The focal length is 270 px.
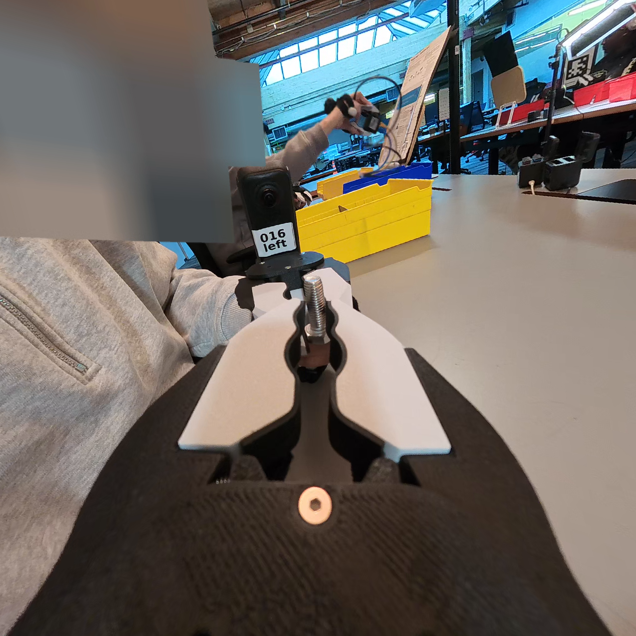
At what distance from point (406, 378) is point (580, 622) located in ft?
0.173

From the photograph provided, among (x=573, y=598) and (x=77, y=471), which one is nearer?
(x=573, y=598)

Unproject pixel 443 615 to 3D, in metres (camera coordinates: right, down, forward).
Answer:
(0.018, 0.043, 0.039)

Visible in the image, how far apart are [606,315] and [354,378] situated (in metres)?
0.313

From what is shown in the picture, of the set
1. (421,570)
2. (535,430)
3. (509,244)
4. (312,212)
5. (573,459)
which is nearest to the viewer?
(421,570)

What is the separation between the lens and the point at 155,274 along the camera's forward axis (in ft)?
1.152

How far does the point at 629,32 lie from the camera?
188.9cm

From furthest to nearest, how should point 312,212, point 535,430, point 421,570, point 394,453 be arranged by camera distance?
point 312,212
point 535,430
point 394,453
point 421,570

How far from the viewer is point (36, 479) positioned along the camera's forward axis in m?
0.153

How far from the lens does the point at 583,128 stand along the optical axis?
168.0cm

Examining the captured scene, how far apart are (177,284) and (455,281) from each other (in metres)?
0.395

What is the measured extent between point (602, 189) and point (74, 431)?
32.53 inches

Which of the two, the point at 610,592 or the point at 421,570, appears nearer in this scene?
the point at 421,570

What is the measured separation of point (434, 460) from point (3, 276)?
266 mm

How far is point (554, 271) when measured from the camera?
338 millimetres

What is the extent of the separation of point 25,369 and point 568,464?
33.1 cm

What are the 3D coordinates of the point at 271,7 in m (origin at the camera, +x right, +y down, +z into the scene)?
(-0.737, -5.006, 4.377)

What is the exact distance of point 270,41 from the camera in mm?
4790

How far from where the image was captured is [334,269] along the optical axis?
0.226 metres

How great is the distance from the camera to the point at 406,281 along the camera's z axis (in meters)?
0.431

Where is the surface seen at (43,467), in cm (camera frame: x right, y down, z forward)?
(-15.9, 8.6, 15.8)

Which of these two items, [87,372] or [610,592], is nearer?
[610,592]

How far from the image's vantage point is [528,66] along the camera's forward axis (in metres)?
4.385
